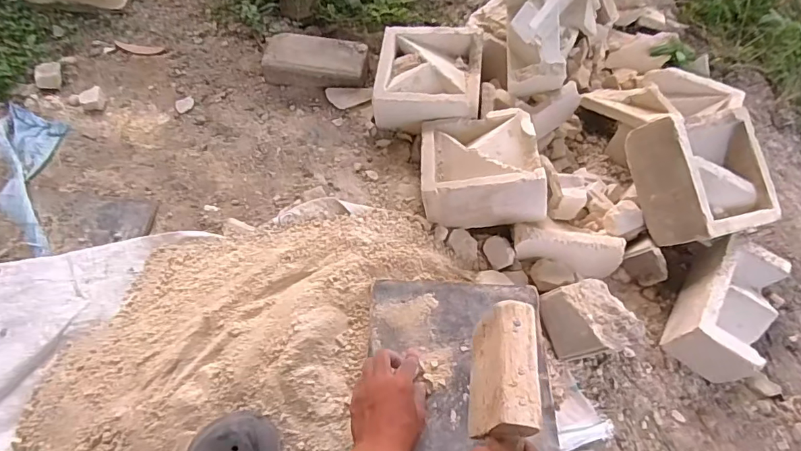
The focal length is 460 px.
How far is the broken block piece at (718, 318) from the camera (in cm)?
72.9
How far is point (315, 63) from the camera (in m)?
0.952
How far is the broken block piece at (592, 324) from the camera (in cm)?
70.3
